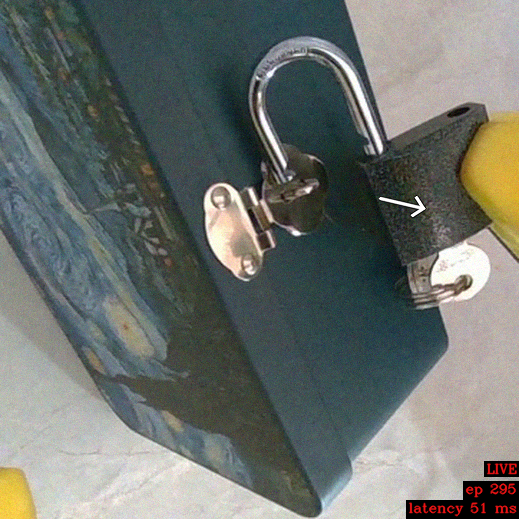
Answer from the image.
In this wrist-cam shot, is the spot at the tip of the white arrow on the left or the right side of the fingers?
right
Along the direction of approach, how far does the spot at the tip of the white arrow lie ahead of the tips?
about 6 centimetres
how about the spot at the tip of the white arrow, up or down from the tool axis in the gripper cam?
up
